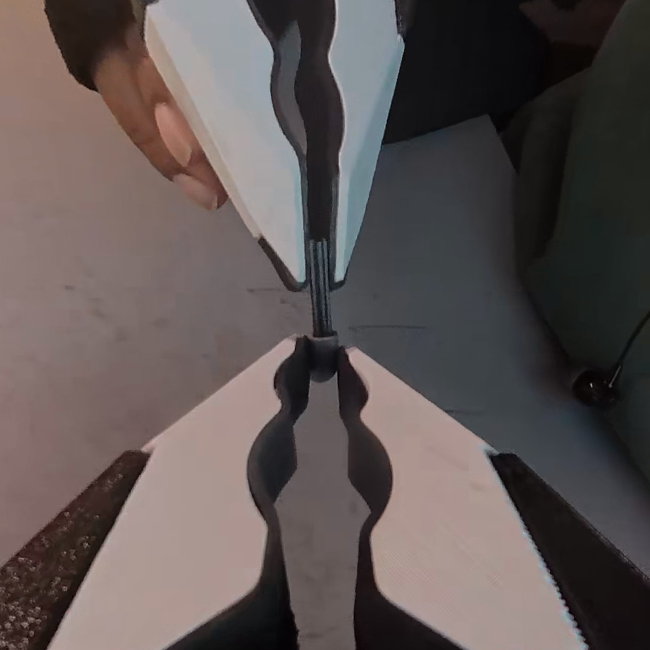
Distance of point (576, 627) from the lens?
(A) 243 mm
(B) 32 mm
(C) 123 mm
(D) 62 mm
D
Work out how far point (162, 452) is from the camera's viewpoint.
(A) 95 mm
(B) 56 mm
(C) 34 mm
(D) 159 mm
A
From where the camera sits, does point (647, 211) lie nearer than point (392, 378)?
(A) No
(B) Yes
A
Does the gap between the lens and point (7, 304) exceed 300 mm?
(A) No
(B) Yes
A
please estimate depth for point (147, 142)
(A) 166 mm
(B) 251 mm
A
How far does the camera sit from point (344, 160)?
(A) 259 mm
(B) 137 mm
(C) 73 mm
B
So how far is point (162, 452) from point (576, 627)?
(A) 148 mm
(B) 69 mm
(C) 15 mm
(D) 32 mm
B
